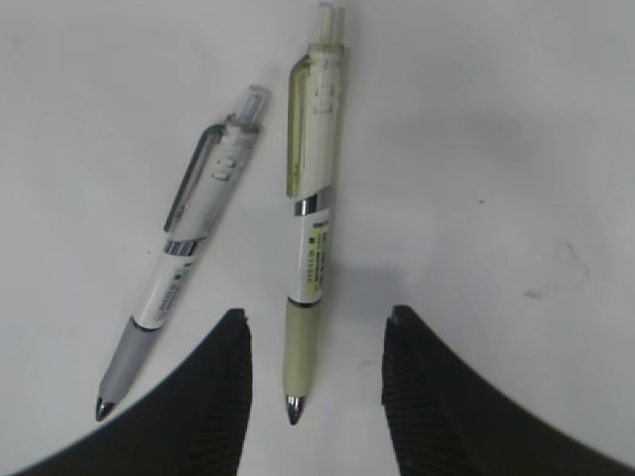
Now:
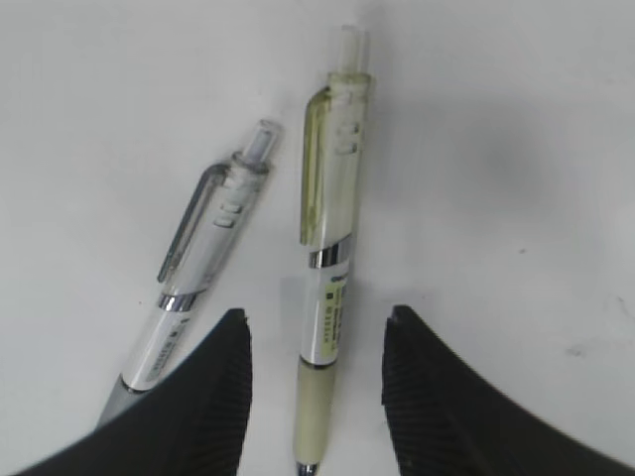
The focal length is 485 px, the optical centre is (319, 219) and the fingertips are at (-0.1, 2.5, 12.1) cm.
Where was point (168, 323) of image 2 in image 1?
[172, 267]
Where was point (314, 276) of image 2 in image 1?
[298, 223]
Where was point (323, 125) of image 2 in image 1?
[305, 88]
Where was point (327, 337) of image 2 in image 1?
[311, 278]
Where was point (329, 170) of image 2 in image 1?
[310, 127]
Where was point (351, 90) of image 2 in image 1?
[327, 58]
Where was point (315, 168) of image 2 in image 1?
[298, 127]
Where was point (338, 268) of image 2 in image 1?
[319, 216]
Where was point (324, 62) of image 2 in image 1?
[305, 35]
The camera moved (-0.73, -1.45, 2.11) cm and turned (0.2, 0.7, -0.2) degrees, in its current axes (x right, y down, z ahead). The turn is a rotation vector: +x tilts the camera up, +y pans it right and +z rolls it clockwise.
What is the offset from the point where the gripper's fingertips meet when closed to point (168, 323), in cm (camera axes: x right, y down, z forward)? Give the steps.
Same point in image 1: (172, 267)
Lens distortion: small
Corrected for the turn = (172, 267) rotated by (-0.2, -0.7, 0.2) degrees = (165, 268)
Disparity in y = 268 - 323 = -55 px
Pixels from centre = 268 - 219 = 49 px
Depth = (focal length · move down - pixels from centre · move ahead) / disparity = (485 · (-1.45) - 49 · 2.11) / (-55) = (-703.25 - 103.39) / (-55) = -806.64 / (-55) = 14.7 cm
Right of the camera = (x - centre x) · depth / focal length = (168 - 319) · 14.7 / 485 = -4.6 cm
Down from the camera = (y - centre y) · depth / focal length = (323 - 219) · 14.7 / 485 = 3.2 cm
Offset = (right, down, depth) - fingertips = (-4.6, 3.2, 14.7) - (-0.1, 2.5, 12.1) = (-4.5, 0.7, 2.6) cm
Between the fingers? no
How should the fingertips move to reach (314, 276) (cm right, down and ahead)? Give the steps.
Same point in image 1: (298, 223)
Lens distortion: small
Corrected for the turn = (298, 223) rotated by (-0.2, -0.7, 0.2) degrees = (292, 225)
Disparity in y = 225 - 276 = -51 px
Pixels from centre = 225 - 219 = 6 px
Depth = (focal length · move down - pixels from centre · move ahead) / disparity = (485 · (-1.45) - 6 · 2.11) / (-51) = (-703.25 - 12.66) / (-51) = -715.91 / (-51) = 14.0 cm
Right of the camera = (x - centre x) · depth / focal length = (314 - 319) · 14.0 / 485 = -0.1 cm
Down from the camera = (y - centre y) · depth / focal length = (276 - 219) · 14.0 / 485 = 1.6 cm
Offset = (right, down, depth) - fingertips = (-0.1, 1.6, 14.0) - (-0.1, 2.5, 12.1) = (0.0, -0.9, 1.9) cm
Between the fingers? no
